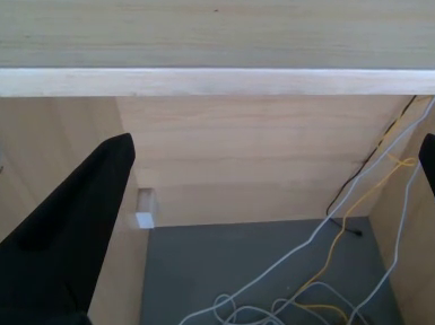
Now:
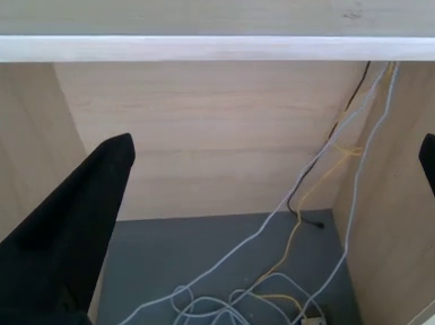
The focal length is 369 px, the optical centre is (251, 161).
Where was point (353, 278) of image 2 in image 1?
[395, 288]
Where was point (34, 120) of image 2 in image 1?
[99, 130]
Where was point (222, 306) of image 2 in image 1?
[265, 316]
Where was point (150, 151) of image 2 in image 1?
[197, 158]
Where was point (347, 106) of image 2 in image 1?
[400, 115]
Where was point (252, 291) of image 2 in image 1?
[295, 301]
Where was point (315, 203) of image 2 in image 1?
[358, 211]
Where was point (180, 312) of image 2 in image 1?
[223, 321]
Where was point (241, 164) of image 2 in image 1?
[286, 171]
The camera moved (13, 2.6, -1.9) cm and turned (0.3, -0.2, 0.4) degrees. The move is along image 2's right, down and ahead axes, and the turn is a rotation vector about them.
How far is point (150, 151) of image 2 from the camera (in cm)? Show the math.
Same point in image 1: (197, 158)
Lens distortion: small
Corrected for the turn = (197, 158) rotated by (-0.3, 0.2, -0.4) degrees = (198, 160)
Parallax in x = 198 - 150 = 48 px
Pixels from centre = 198 - 251 = -53 px
Depth = (focal length * move right - pixels from centre * move ahead) / parallax = (369 * 13 - (-53) * (-1.9)) / 48 = (4797 - 100.7) / 48 = 4696.3 / 48 = 97.8 cm
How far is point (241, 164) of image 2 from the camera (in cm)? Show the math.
Same point in image 1: (286, 171)
Lens distortion: small
Corrected for the turn = (286, 171) rotated by (-0.3, 0.2, -0.4) degrees = (287, 173)
Parallax in x = 287 - 241 = 46 px
Pixels from centre = 287 - 251 = 36 px
Depth = (focal length * move right - pixels from centre * move ahead) / parallax = (369 * 13 - 36 * (-1.9)) / 46 = (4797 - (-68.4)) / 46 = 4865.4 / 46 = 105.8 cm
